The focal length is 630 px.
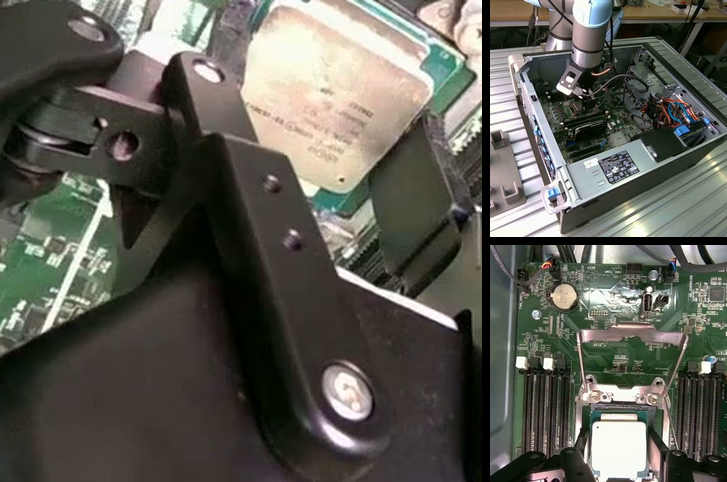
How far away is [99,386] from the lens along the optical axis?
0.063 meters

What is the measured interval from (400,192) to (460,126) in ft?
0.085

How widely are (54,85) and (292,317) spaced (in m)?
0.054

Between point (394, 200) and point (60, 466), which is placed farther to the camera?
point (394, 200)

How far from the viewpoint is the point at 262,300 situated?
0.241 feet

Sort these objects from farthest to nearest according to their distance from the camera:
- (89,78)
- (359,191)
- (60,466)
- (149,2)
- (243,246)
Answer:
(359,191) → (149,2) → (89,78) → (243,246) → (60,466)

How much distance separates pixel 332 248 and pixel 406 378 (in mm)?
97

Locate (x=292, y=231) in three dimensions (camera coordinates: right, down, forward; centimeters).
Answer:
(0.7, -0.1, 8.4)

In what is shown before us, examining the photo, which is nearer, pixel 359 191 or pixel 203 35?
pixel 203 35

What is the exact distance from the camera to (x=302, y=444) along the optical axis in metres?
0.064

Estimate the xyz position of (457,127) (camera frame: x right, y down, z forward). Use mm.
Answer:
(54, -28, 152)

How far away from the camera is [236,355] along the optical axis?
0.074 meters

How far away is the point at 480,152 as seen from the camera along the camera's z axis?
154 millimetres

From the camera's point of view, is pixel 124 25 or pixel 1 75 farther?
pixel 124 25

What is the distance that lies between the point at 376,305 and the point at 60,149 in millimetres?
58

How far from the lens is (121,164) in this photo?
111 mm

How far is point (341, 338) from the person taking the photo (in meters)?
0.074

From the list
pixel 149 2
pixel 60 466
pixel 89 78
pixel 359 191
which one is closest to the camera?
pixel 60 466

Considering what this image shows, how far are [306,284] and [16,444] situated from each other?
37mm

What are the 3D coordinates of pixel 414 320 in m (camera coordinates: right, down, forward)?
(0.026, 0.012, 0.094)

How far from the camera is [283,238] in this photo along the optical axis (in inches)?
3.22

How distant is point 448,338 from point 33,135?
7.3 centimetres

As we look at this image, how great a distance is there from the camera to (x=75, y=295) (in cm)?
20.0
